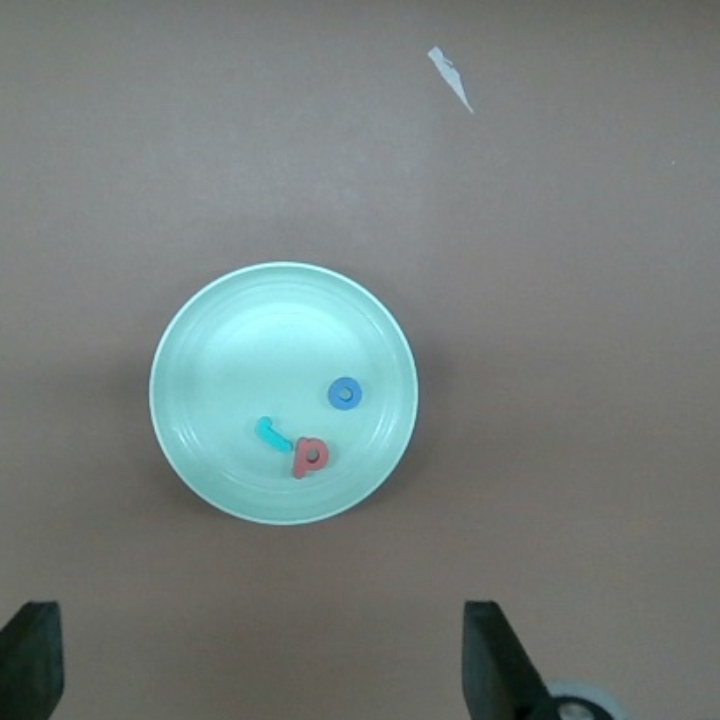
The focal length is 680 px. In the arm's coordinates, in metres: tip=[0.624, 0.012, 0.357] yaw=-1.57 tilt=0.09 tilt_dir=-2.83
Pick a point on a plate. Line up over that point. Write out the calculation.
Plate: at (285, 385)
Where the gripper would land: (280, 356)
Error right in the image ≈ 0.003 m
Error up in the image ≈ -0.022 m
Image right, in the arm's axes = (cos(yaw), sin(yaw)) = (cos(-1.57), sin(-1.57)) = (0.001, -1.000)
Image up, in the arm's axes = (-sin(yaw), cos(yaw)) = (1.000, 0.001)
Move = error right × image right + error up × image up = 0.003 × (0.001, -1.000) + (-0.022) × (1.000, 0.001) = (-0.022, -0.003) m
Target = tip + move = (0.624, 0.012) + (-0.022, -0.003) = (0.602, 0.009) m
Distance to move = √((-0.022)² + (-0.003)²) = 0.022 m
Lined up already (within 0.02 m)? 0.022 ≥ 0.02, so no
